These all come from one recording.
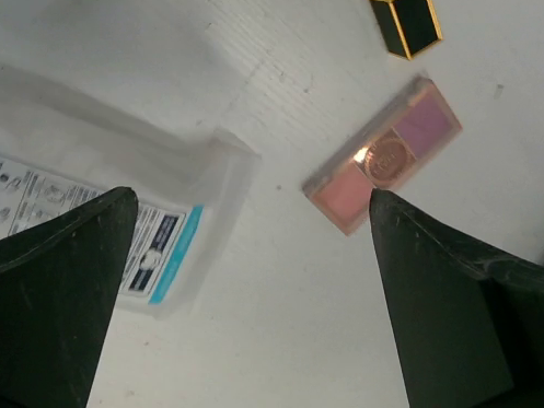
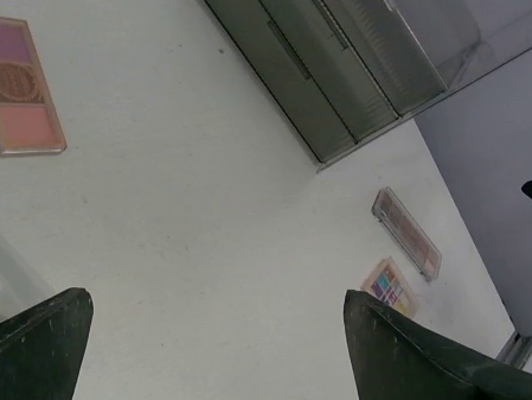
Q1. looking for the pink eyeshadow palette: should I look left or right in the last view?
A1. left

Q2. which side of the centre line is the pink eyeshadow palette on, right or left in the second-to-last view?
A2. right

